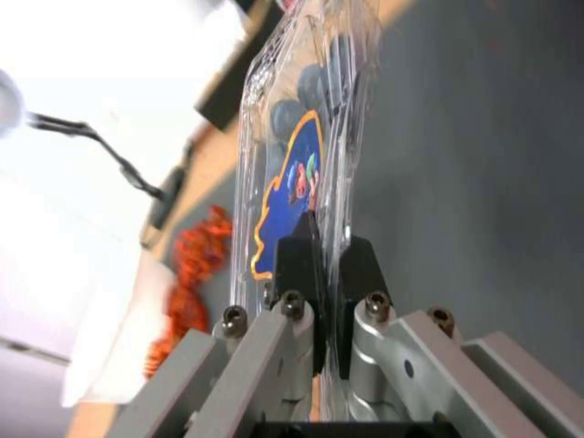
Of point column 122, row 213 and point column 334, row 67, the one farther from the camera is point column 122, row 213.
Of point column 559, row 349 and point column 497, row 309, the one farther from the camera is point column 497, row 309.
Of point column 484, row 254 and point column 422, row 124, the one farther from the camera is point column 422, row 124.
As far as I can tell, point column 225, row 277 is 0.43 m from the camera.
Measured point to point, point column 422, row 124 and point column 559, row 349 are 0.16 m apart.
Going straight from point column 334, row 67 to point column 497, row 309 covers 0.14 m.
